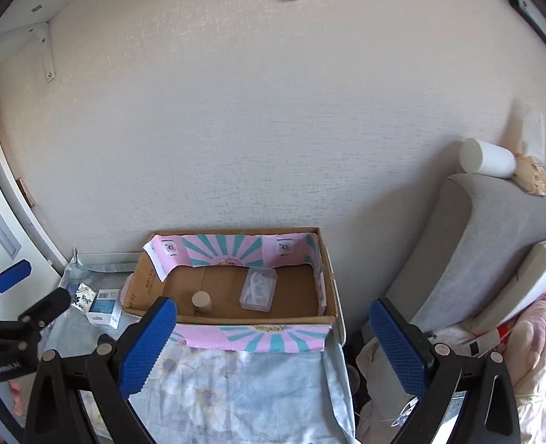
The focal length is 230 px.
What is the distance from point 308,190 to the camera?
381mm

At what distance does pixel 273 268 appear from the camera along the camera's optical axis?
0.446m

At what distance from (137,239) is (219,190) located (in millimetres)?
225

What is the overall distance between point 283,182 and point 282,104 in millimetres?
128

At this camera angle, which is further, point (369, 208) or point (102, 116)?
point (369, 208)

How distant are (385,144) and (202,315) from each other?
430 millimetres

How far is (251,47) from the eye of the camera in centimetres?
24.0

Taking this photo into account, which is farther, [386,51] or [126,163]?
[126,163]

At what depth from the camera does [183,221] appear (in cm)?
40.7

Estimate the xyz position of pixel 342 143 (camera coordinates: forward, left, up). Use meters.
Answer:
(0.328, -0.107, 0.120)

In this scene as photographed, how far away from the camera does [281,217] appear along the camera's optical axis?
1.362ft

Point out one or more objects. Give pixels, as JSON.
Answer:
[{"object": "white roll", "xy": [487, 162]}, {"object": "grey cushion", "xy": [470, 237]}]

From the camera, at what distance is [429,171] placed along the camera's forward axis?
0.348m

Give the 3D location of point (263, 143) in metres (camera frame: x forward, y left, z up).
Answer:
(0.327, 0.014, 0.116)

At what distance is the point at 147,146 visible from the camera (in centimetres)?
30.9

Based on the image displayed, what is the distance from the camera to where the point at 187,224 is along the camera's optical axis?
412 millimetres

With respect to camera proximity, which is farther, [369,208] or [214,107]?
[369,208]

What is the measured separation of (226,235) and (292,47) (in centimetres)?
32.6
